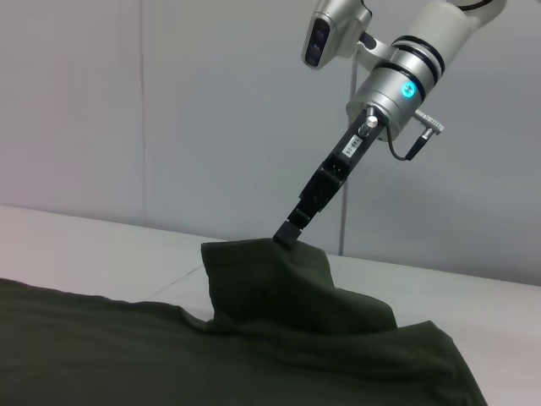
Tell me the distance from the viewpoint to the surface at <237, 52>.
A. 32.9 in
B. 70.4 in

A

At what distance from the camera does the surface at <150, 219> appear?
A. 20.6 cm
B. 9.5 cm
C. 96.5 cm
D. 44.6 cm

C

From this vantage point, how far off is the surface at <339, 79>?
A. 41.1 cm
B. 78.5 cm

B

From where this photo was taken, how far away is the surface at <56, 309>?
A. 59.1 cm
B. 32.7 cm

A

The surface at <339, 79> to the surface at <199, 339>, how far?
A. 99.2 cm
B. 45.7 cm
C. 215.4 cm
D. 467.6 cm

B

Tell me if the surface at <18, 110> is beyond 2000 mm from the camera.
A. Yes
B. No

B

